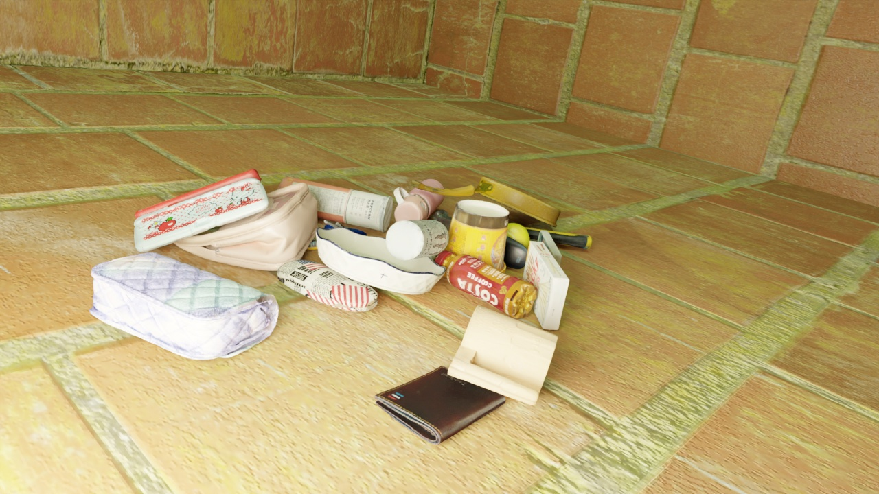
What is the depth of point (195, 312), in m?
0.72
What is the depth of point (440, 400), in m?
0.69
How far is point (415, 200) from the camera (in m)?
1.28
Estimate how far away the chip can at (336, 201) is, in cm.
121.9
